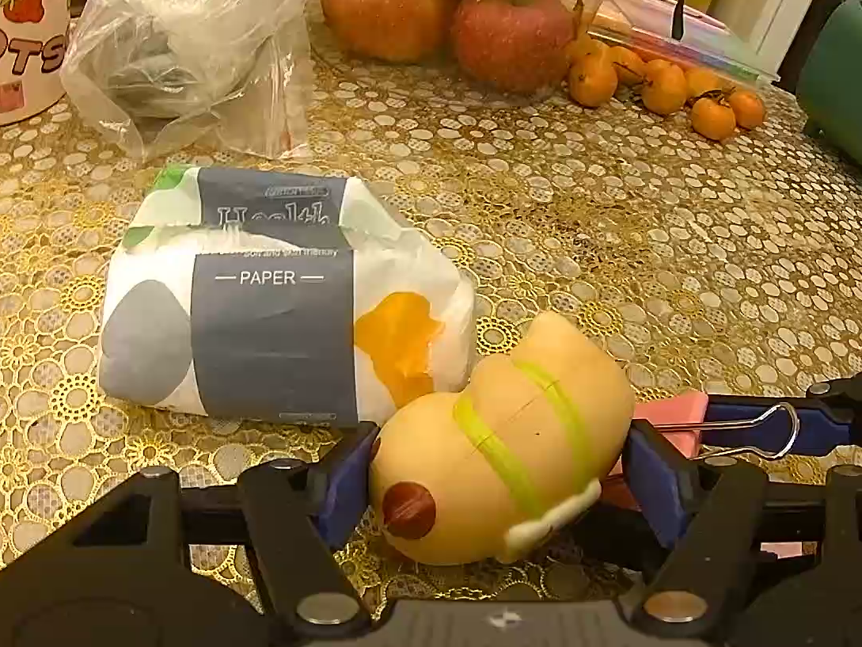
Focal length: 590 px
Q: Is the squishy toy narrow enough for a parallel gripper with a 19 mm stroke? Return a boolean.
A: false
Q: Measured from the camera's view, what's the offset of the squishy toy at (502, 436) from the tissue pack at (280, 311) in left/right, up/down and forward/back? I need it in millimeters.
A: 58 mm to the right / 26 mm down / 24 mm back
